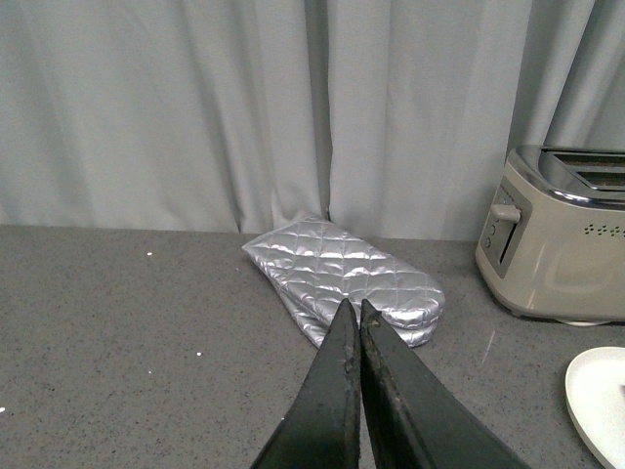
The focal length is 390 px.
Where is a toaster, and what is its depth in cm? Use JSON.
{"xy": [550, 253], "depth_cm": 44.2}
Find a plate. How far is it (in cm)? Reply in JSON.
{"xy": [596, 373], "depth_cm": 42.9}
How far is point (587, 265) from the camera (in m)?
0.440
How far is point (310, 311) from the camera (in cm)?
46.1
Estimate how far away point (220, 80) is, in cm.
53.7
